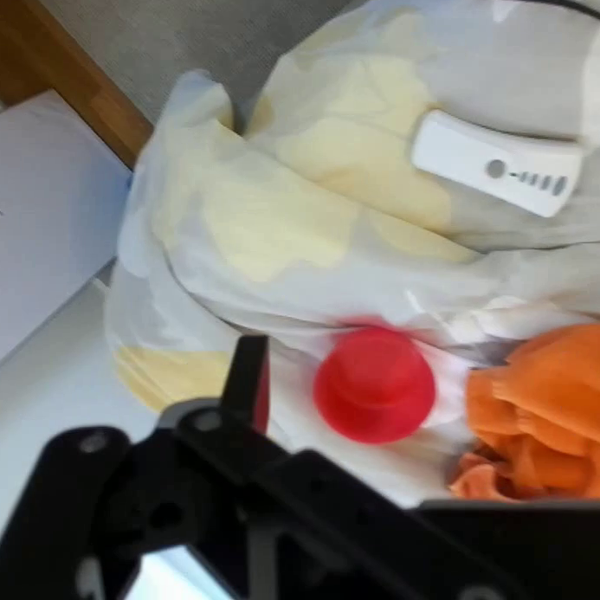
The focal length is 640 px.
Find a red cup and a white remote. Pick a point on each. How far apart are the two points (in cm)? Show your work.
Red cup: pixel (376, 382), depth ≈ 64.2 cm
White remote: pixel (518, 168), depth ≈ 50.6 cm
Difference across the image ≈ 21.5 cm
Depth difference = 64.2 - 50.6 = 13.6 cm
Total distance = √(difference across the image² + depth difference²) = √(21.5² + 13.6²) = 25.4 cm
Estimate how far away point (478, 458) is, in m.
0.664
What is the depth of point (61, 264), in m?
1.171
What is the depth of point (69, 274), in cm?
117.1
